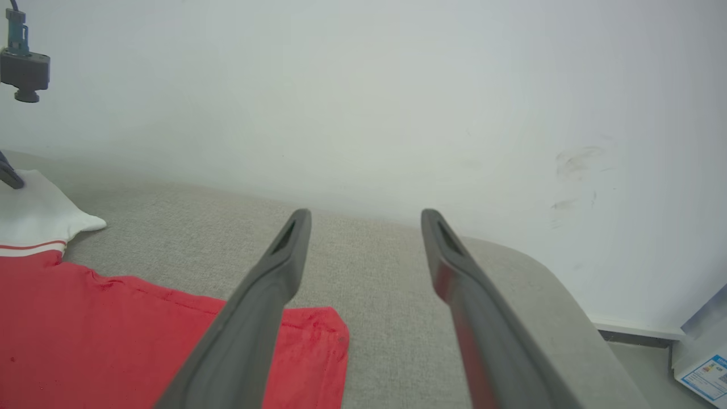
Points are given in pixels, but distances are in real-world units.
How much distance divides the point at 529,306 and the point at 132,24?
2.415ft

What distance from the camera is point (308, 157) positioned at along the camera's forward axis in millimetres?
543

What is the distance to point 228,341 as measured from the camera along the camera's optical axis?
6.1cm

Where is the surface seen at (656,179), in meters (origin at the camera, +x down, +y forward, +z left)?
(-0.041, 0.497, -0.555)

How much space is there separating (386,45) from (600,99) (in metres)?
0.36

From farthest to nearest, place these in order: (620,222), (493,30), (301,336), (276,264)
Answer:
(620,222)
(493,30)
(301,336)
(276,264)

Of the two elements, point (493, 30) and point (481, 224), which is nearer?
point (493, 30)

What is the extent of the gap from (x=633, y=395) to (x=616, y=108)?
43.3 centimetres

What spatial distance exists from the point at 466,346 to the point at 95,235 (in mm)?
367

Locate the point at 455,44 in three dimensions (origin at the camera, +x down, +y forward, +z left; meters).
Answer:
(-0.246, 0.431, -0.147)

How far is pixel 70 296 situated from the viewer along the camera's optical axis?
21.6 cm

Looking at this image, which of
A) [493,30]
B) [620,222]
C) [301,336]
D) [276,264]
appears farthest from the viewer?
[620,222]

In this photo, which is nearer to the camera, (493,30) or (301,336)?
(301,336)

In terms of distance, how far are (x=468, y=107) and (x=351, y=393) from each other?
0.45m

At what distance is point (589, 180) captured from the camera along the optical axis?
51.1cm

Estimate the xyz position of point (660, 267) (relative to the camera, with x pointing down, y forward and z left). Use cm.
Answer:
(14.6, 58.4, -66.6)

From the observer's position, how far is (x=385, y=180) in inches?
21.73

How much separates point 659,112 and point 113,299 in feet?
2.55

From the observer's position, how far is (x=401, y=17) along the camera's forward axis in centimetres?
42.0

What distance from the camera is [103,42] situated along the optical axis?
0.47 meters

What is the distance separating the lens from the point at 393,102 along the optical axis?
48.1 cm

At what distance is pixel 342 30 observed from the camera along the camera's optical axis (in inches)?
17.17

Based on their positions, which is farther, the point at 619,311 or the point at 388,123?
the point at 619,311
